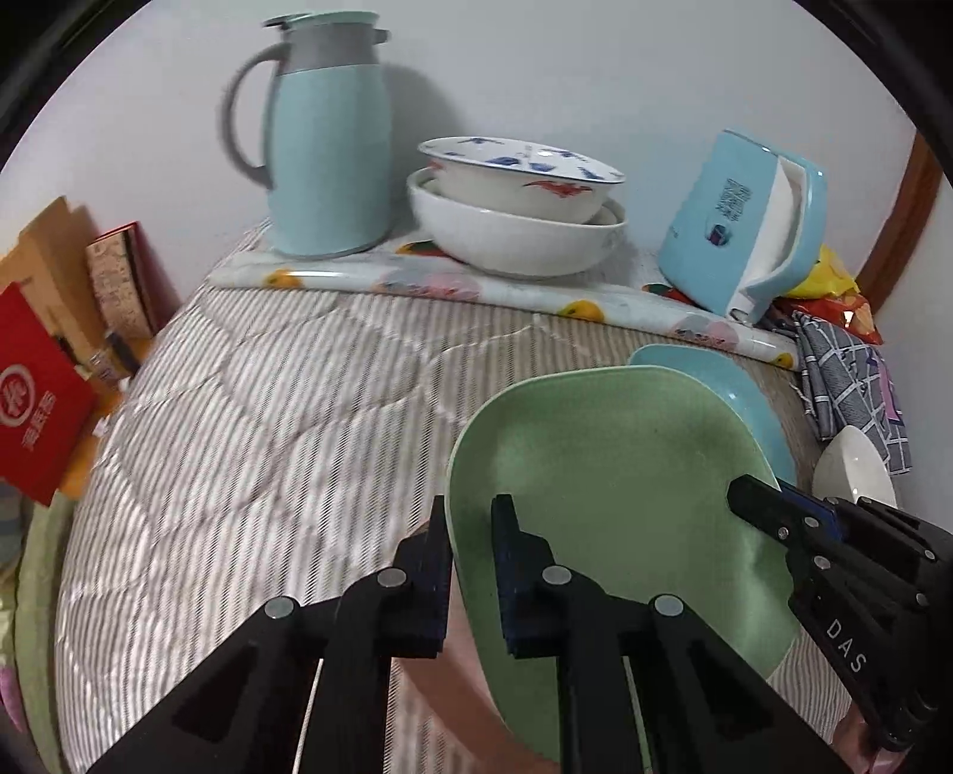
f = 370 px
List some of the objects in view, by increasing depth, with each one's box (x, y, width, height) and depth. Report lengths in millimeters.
1. white bowl: [419, 137, 206, 87]; 210 mm
2. white bowl: [407, 168, 220, 109]; 238 mm
3. blue plate: [629, 344, 168, 141]; 246 mm

